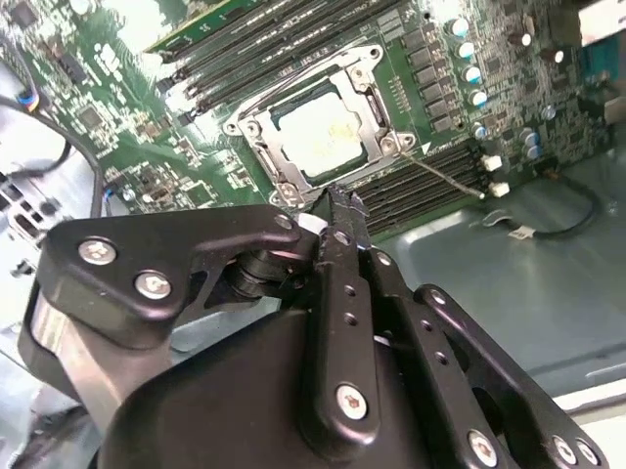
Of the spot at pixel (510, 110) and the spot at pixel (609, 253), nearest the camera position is the spot at pixel (609, 253).
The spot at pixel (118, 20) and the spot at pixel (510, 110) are 22.8 centimetres apart.
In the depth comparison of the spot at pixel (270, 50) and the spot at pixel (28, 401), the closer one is the spot at pixel (270, 50).
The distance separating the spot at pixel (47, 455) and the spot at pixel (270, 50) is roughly 29.3 centimetres.
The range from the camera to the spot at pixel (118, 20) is 20.7 centimetres.
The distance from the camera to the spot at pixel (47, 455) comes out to 25.3 centimetres.
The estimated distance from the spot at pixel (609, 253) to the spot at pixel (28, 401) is 35.1 centimetres.
